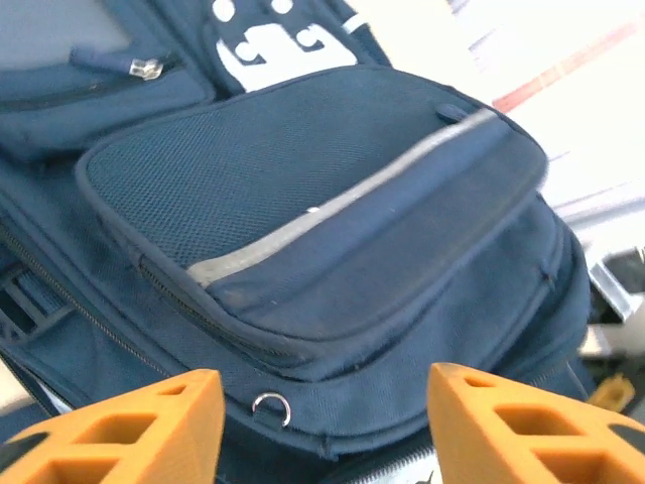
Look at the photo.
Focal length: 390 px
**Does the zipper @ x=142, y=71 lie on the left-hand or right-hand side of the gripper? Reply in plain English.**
To line up with the zipper @ x=142, y=71, the gripper must shift left.

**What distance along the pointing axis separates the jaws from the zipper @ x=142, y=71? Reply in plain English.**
For the fingertips to be even with the zipper @ x=142, y=71, the arm must advance 18.4 cm.

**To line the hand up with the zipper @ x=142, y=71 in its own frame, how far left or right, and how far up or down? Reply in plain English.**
In gripper coordinates, pointing the fingers straight at the zipper @ x=142, y=71 calls for a shift of 10.8 cm to the left and 6.0 cm up.

